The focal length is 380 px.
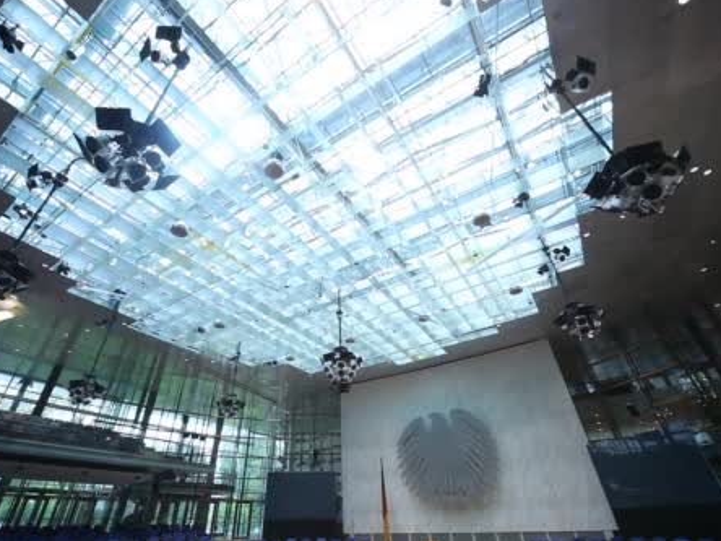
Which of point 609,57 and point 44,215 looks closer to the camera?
point 609,57

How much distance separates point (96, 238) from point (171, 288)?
307 cm

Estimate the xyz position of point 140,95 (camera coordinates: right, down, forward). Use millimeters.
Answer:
(-4553, -3622, 7506)

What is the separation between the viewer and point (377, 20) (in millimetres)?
6557

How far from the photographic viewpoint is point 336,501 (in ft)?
64.1

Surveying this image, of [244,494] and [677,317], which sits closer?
[677,317]

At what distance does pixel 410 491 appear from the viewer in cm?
1829

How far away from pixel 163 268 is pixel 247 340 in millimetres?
5829

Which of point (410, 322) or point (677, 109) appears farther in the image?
point (410, 322)

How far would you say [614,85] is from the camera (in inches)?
289

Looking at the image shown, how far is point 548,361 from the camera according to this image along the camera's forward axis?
1735cm

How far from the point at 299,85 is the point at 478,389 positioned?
1628 cm

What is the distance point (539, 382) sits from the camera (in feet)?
56.3

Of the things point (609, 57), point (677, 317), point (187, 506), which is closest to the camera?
point (609, 57)

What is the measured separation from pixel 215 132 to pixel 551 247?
34.2 ft

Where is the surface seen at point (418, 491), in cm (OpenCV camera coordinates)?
(268, 1043, 1802)

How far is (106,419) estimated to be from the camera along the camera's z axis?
1820 cm

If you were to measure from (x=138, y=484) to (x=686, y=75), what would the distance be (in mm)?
24732

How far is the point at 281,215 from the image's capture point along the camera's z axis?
416 inches

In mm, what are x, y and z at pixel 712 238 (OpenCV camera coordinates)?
(10355, -967, 11696)

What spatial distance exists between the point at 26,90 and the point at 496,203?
11.2 meters

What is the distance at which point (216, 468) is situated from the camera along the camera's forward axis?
20871 mm

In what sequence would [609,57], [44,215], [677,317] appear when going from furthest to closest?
[677,317], [44,215], [609,57]
